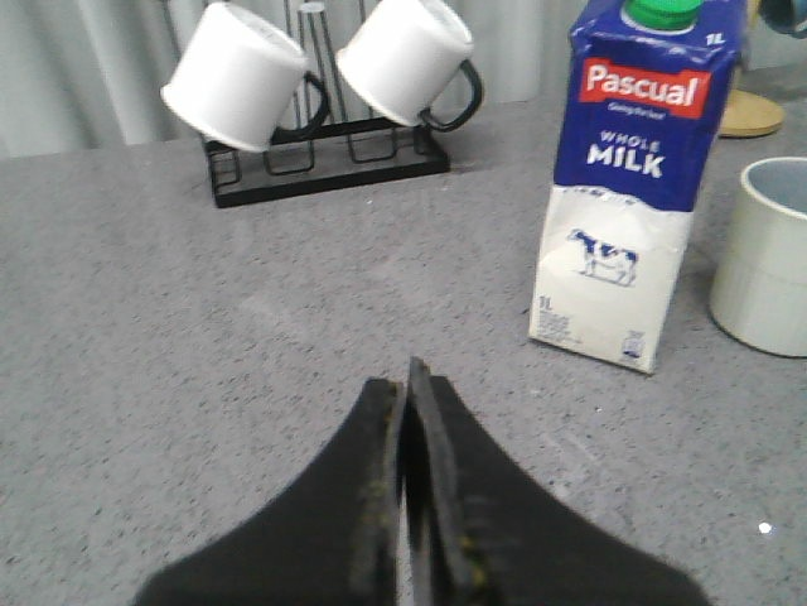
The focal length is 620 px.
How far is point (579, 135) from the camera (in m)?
0.30
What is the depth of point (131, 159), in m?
0.65
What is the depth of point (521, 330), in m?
0.41
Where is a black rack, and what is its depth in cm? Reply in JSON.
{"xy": [323, 158], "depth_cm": 62.8}
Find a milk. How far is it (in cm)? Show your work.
Location: (623, 191)
Edge pixels: (557, 160), (699, 187)
Apparent span = √((699 − 557)² + (187 − 160)²) = 145 px
Real span ≈ 6.7 cm
Distance from the camera = focal length × real span / apparent span = 620 × 6.7 / 145 = 28.6 cm
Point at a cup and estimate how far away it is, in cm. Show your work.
Location: (763, 259)
Edge pixels: (757, 162), (757, 349)
Apparent span = 349 − 162 = 187 px
Real span ≈ 11.0 cm
Distance from the camera = focal length × real span / apparent span = 620 × 11.0 / 187 = 36.5 cm
